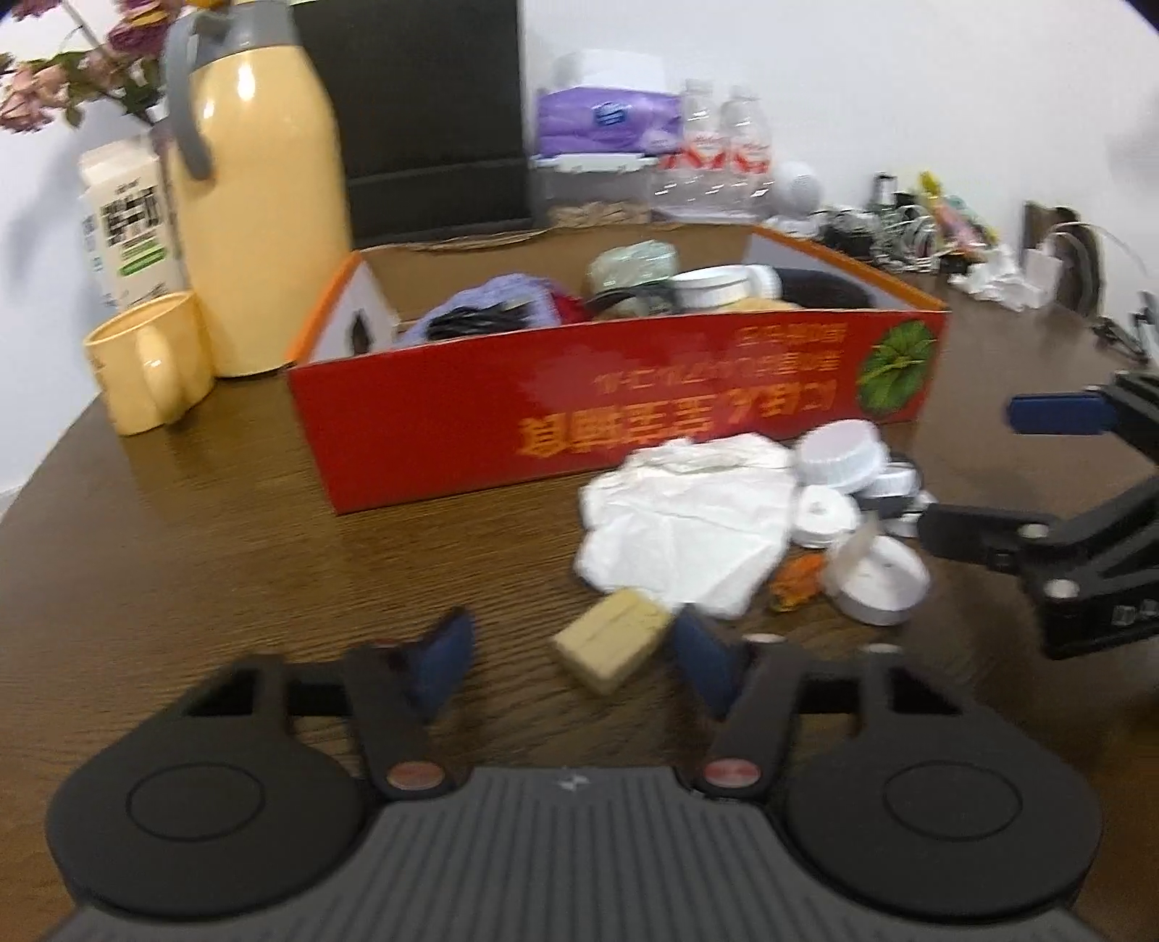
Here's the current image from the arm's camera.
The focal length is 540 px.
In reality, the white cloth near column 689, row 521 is 8.2 cm wide.
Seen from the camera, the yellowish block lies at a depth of 15.6 cm.
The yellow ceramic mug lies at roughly 25.6 cm from the camera.
